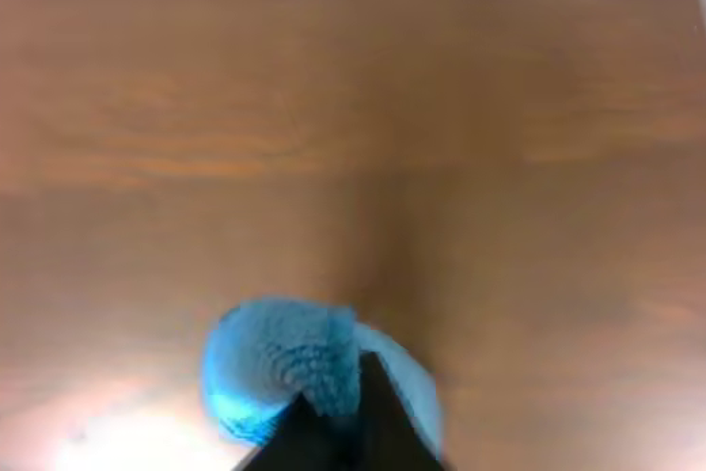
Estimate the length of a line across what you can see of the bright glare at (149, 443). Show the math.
Physical span ≈ 13.0 cm
Edge pixels: (65, 443), (217, 443)
Apparent span = 217 − 65 = 152 px
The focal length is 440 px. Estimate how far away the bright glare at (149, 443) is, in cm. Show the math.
Depth = focal length × physical span ÷ apparent span = 440 × 13.0 ÷ 152 = 37.6 cm
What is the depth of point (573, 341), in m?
0.44
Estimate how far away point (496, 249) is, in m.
0.45
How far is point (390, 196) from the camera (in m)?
0.44
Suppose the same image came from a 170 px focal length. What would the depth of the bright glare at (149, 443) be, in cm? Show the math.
Depth = focal length × physical span ÷ apparent span = 170 × 13.0 ÷ 152 = 14.5 cm
